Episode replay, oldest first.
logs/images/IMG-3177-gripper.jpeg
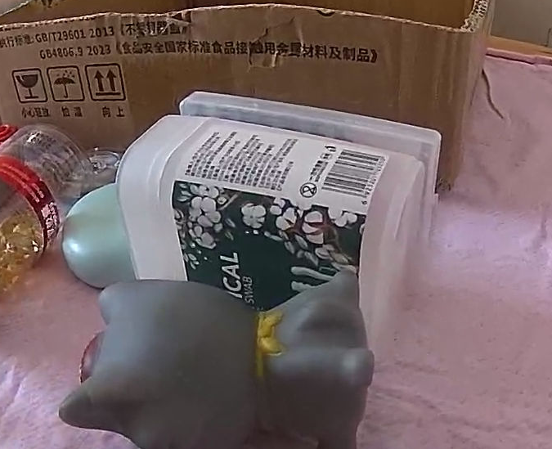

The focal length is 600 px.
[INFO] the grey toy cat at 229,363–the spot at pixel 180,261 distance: 2 in.
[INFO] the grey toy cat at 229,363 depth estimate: 6 in.
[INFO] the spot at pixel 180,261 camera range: 7 in.
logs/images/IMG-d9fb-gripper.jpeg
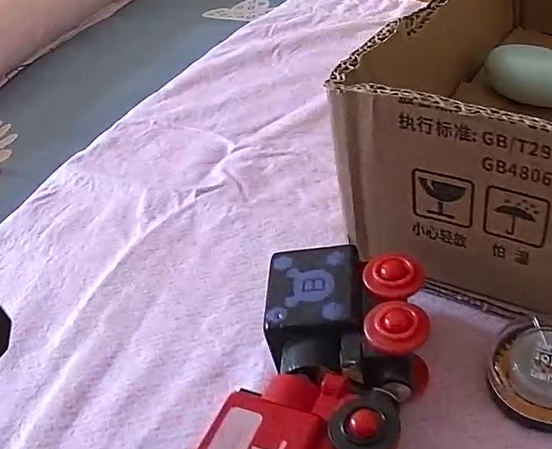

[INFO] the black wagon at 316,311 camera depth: 7 in.
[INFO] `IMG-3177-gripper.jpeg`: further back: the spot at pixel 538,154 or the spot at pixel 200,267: The spot at pixel 538,154.
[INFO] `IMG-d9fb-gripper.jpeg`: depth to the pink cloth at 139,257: 10 in.
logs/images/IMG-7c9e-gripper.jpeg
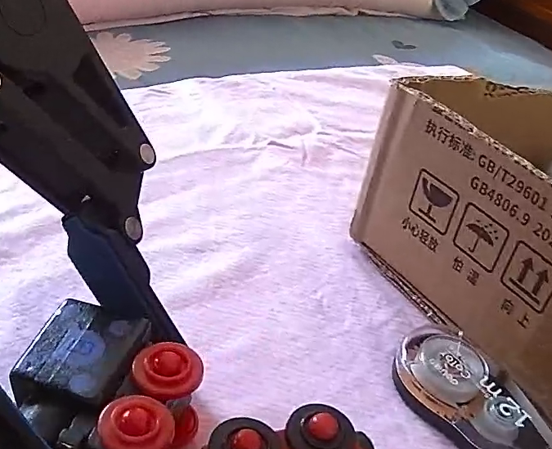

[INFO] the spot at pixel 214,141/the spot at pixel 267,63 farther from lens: The spot at pixel 267,63.
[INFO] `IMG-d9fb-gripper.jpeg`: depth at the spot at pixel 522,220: 7 in.
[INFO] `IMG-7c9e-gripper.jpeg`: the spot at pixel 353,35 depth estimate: 33 in.
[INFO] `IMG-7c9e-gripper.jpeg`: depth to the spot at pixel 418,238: 9 in.
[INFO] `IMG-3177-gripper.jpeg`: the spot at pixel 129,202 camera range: 7 in.
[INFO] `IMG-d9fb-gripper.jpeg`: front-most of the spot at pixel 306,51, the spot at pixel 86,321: The spot at pixel 86,321.
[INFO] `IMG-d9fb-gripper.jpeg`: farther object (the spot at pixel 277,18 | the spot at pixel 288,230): The spot at pixel 277,18.
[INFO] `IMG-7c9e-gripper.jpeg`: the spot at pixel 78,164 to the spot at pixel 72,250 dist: 1 in.
